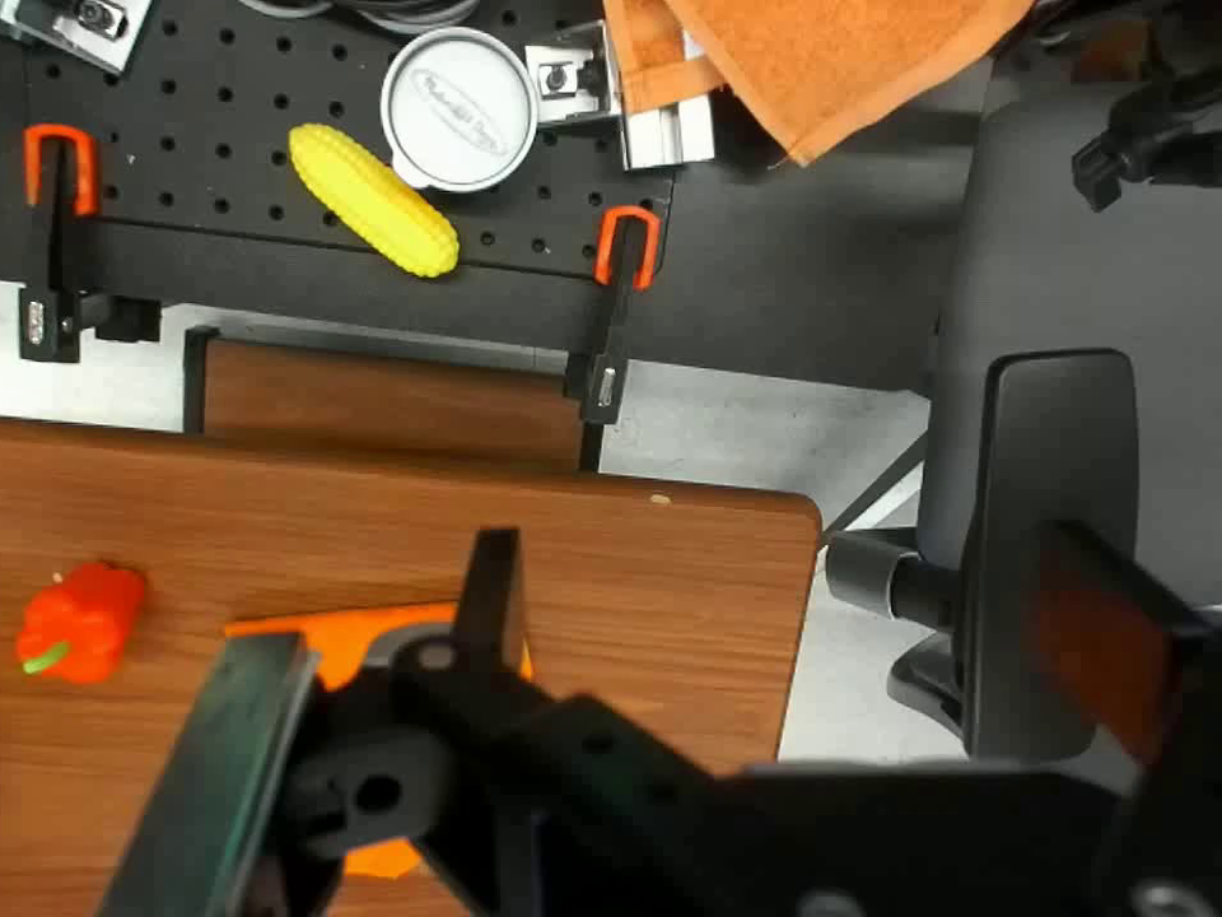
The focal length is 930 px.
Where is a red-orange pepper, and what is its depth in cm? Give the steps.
Position in the image: (83, 609)
Opposite edges: (60, 678), (97, 561)
Size in pixels = sqrt((97 - 60)**2 + (678 - 561)**2) = 123 px
Physical size ~ 5.8 cm
Distance = focal length * physical size / size in pixels = 930 * 5.8 / 123 = 43.9 cm
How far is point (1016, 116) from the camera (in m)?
0.658
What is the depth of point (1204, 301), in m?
0.702
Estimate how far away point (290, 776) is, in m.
0.098
